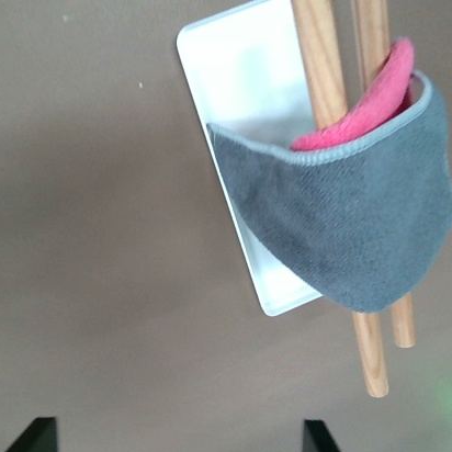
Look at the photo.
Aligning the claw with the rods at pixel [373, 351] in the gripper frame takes 10.9 cm right and 0.3 cm up.
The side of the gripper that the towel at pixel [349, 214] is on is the right.
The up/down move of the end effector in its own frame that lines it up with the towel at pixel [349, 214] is 8.4 cm up.
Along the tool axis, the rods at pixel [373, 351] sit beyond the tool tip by 9.3 cm.
